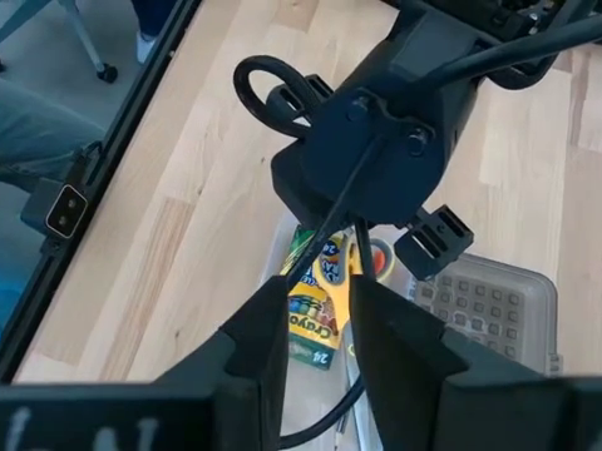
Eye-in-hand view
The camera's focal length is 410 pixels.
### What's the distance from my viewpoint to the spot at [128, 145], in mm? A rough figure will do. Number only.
436

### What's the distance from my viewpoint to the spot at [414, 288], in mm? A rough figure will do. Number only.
398

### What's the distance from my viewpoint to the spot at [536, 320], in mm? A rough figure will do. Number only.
389

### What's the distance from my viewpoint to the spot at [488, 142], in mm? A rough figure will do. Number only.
471

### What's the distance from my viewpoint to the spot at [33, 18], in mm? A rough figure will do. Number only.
1353

